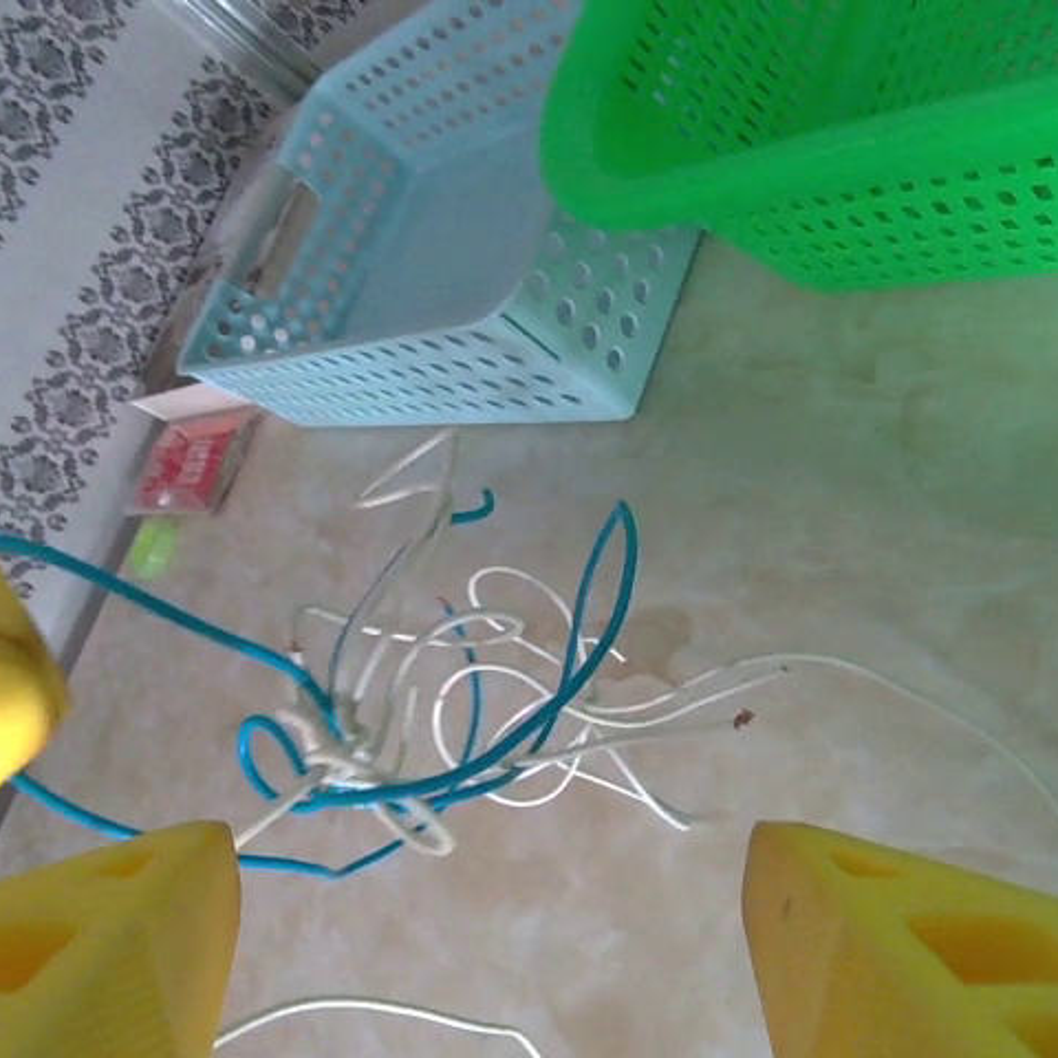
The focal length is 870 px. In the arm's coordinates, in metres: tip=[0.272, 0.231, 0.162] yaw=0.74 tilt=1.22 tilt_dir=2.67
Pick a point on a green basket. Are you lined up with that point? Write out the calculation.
Green basket: pixel (871, 144)
Going straight down, the gripper lands at: (987, 1001)
Error right in the image ≈ 0.057 m (measured in the arm's xy plane; from this camera angle, the point appears left of the landing spot)
Error up in the image ≈ 0.137 m
Image right, in the arm's axes = (cos(yaw), sin(yaw)) = (cos(0.74), sin(0.74)) = (0.738, 0.674)
Image up, in the arm's axes = (-sin(yaw), cos(yaw)) = (-0.674, 0.738)
Move = error right × image right + error up × image up = 0.057 × (0.738, 0.674) + 0.137 × (-0.674, 0.738) = (-0.050, 0.140) m
New position = tip + move = (0.272, 0.231) + (-0.050, 0.140) = (0.222, 0.371) m
Length of the move = √((-0.050)² + 0.140²) = 0.149 m
Lined up (within 0.02 m)? 0.149 ≥ 0.02, so no
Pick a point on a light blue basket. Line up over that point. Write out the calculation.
Light blue basket: pixel (439, 296)
Going straight down, the gripper lands at: (987, 1001)
Error right in the image ≈ -0.166 m
Error up in the image ≈ 0.361 m
Image right, in the arm's axes = (cos(yaw), sin(yaw)) = (cos(0.74), sin(0.74)) = (0.738, 0.674)
Image up, in the arm's axes = (-sin(yaw), cos(yaw)) = (-0.674, 0.738)
Move = error right × image right + error up × image up = -0.166 × (0.738, 0.674) + 0.361 × (-0.674, 0.738) = (-0.366, 0.155) m
New position = tip + move = (0.272, 0.231) + (-0.366, 0.155) = (-0.094, 0.386) m
Length of the move = √((-0.366)² + 0.155²) = 0.397 m
Lined up before the move (within 0.02 m)? 0.397 ≥ 0.02, so no
